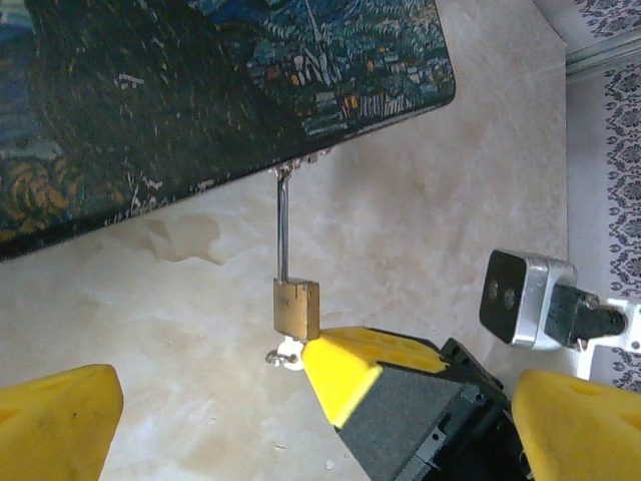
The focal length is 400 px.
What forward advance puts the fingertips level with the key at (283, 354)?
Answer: 7.7 centimetres
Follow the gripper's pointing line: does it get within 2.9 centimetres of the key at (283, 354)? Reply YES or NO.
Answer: NO
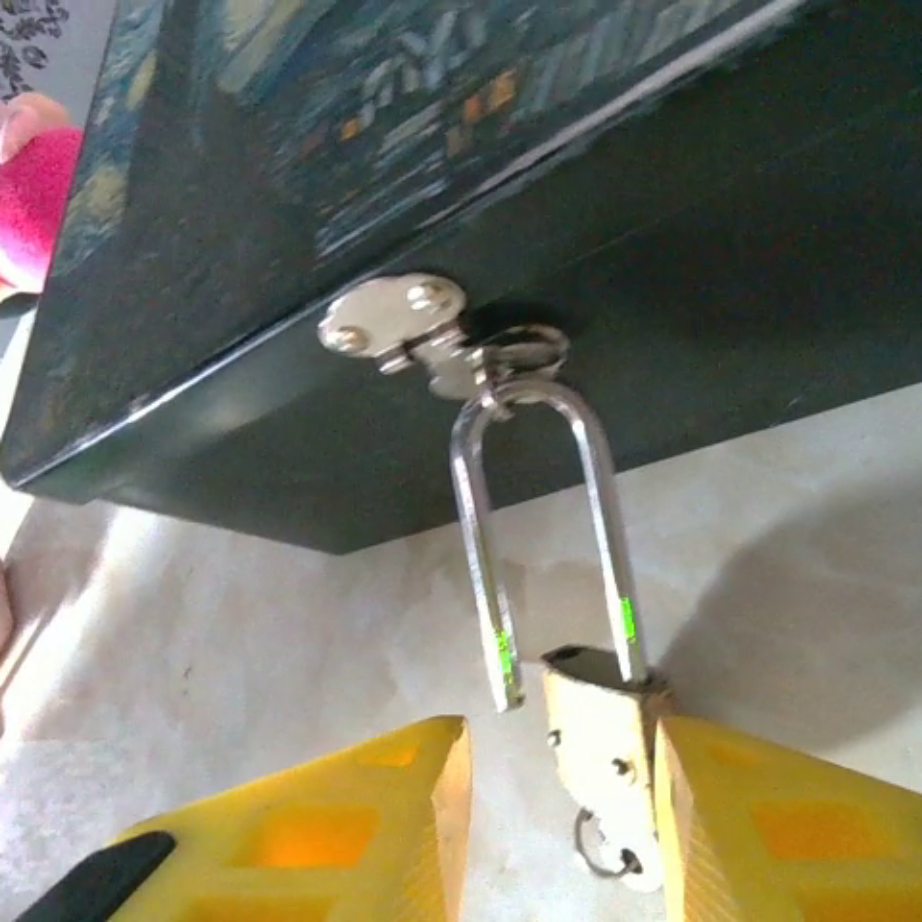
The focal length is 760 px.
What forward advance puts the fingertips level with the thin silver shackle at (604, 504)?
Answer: 3.8 centimetres
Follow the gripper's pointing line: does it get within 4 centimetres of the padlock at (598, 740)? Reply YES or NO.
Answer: YES
